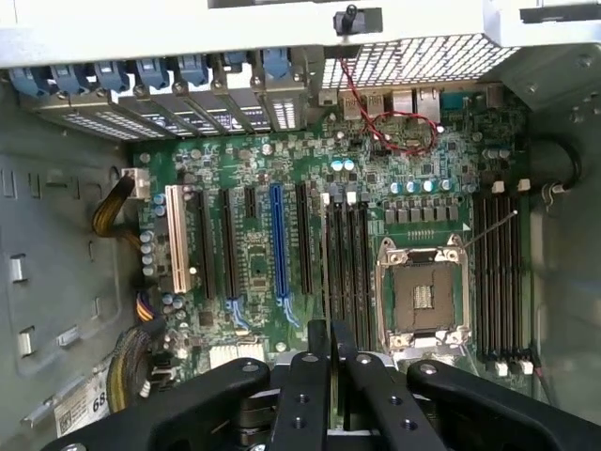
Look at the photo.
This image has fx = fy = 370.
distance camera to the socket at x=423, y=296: 30.8 centimeters
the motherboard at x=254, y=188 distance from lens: 29.8 centimeters
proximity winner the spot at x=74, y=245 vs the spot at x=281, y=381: the spot at x=281, y=381
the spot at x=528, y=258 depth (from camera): 30.6 centimeters
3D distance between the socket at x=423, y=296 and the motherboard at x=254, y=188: 16.6 centimeters
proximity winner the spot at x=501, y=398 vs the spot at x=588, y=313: the spot at x=501, y=398
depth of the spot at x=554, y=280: 28.2 centimeters
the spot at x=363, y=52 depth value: 19.9 centimeters
